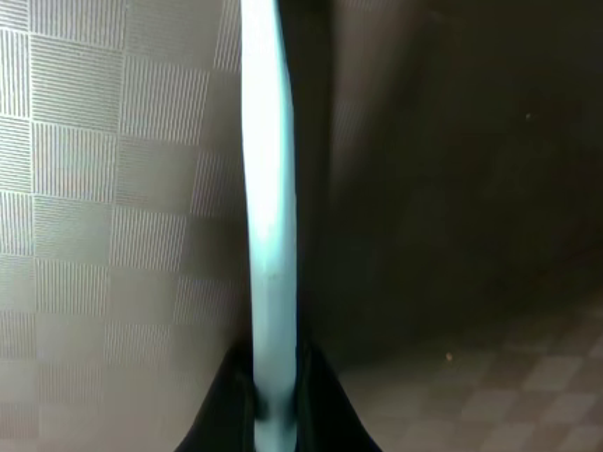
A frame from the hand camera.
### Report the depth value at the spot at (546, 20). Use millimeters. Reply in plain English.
Seen from the camera, the spot at (546, 20) lies at a depth of 72 mm.

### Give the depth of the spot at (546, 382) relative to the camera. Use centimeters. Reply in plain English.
Relative to the camera, the spot at (546, 382) sits at a depth of 11.9 cm.

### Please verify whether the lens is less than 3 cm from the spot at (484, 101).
no

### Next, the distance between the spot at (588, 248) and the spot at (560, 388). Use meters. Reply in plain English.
The distance separating the spot at (588, 248) and the spot at (560, 388) is roughly 0.045 m.

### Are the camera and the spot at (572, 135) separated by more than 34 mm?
yes

